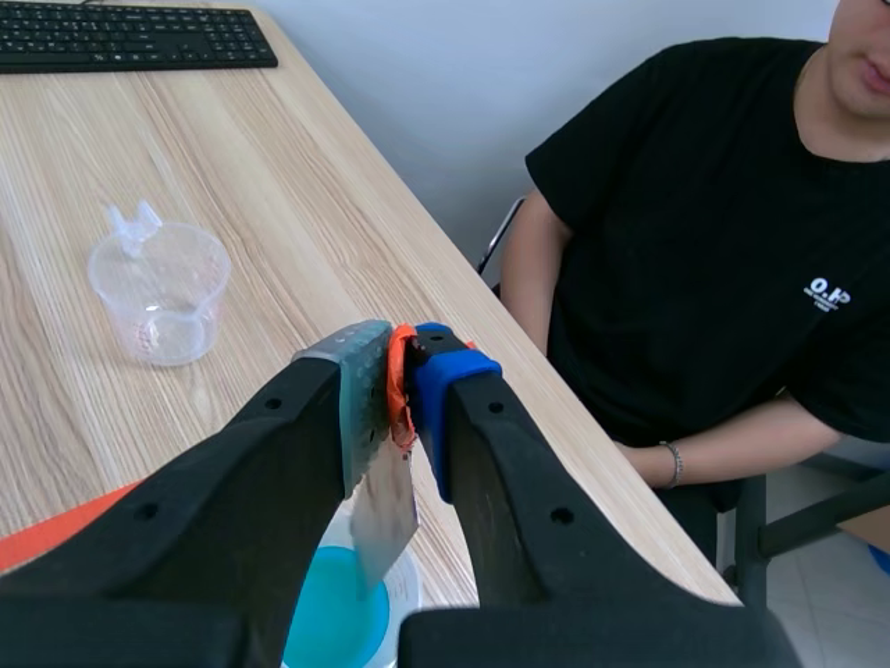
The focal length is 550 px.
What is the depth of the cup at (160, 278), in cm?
43.6
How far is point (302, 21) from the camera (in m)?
0.814
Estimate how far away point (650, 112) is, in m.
0.633
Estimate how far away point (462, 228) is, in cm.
109.0
